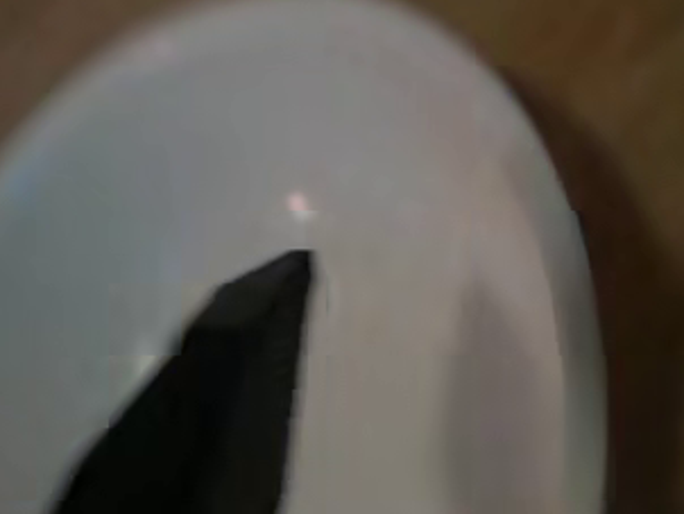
* **pixel (460, 322) z-depth (centimetres):** 15.8
* **pixel (630, 263) z-depth (centimetres):** 15.3
* **the bowl at (87, 377) z-depth (centimetres):** 19.9
* **pixel (408, 50) z-depth (centimetres):** 14.6
* **pixel (220, 200) z-depth (centimetres):** 19.5
* **pixel (637, 109) z-depth (centimetres):** 16.3
